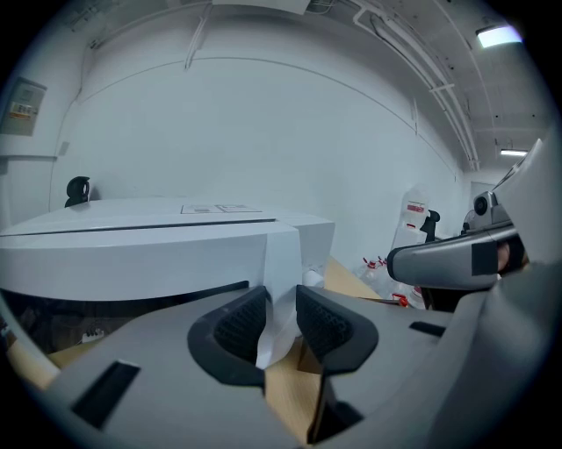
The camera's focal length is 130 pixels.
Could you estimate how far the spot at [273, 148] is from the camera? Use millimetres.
Estimated at 892mm.

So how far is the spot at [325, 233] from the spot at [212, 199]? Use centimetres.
They're about 91.0cm apart.

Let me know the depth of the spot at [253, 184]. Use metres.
Its depth is about 0.920m.

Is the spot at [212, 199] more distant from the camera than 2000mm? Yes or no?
No

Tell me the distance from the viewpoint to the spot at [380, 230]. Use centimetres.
Looks like 126.4cm.

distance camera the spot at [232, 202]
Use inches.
Maybe 35.9in.

